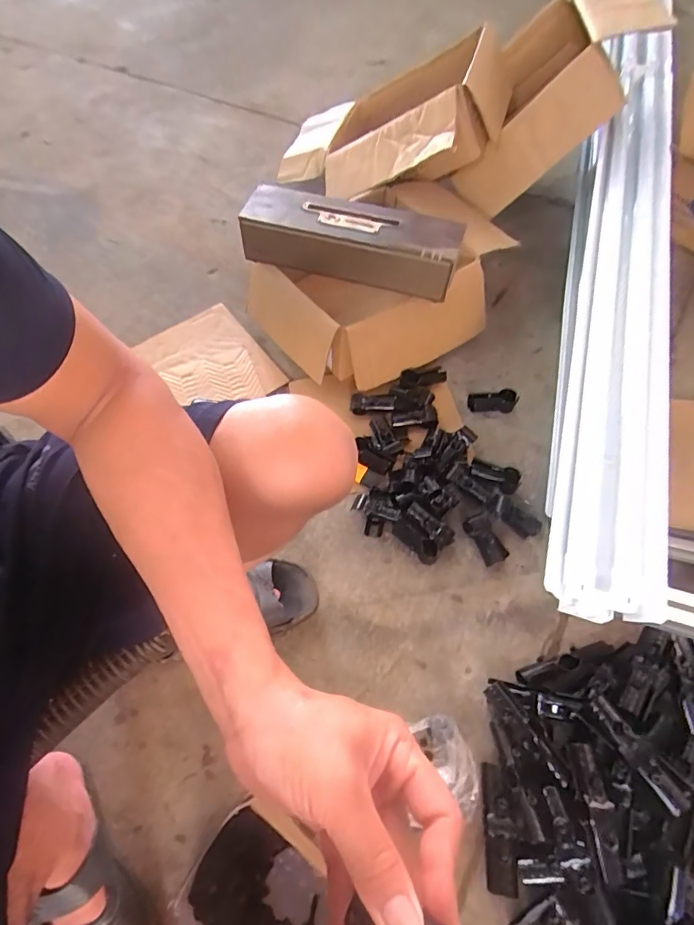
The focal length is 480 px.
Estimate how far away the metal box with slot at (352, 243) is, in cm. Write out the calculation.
Edges: (238, 216), (457, 264)
Physical size: about 39.9 cm
Size in the image = sqrt((457 - 238)^2 + (264 - 216)^2) = 224 px
Depth = focal length * physical size / size in the image = 480 * 39.9 / 224 = 85.5 cm
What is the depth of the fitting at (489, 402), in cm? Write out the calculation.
Edges: (466, 400), (518, 400)
Physical size: about 9.5 cm
Size in the image = 518 - 466 = 52 px
Depth = focal length * physical size / size in the image = 480 * 9.5 / 52 = 87.7 cm
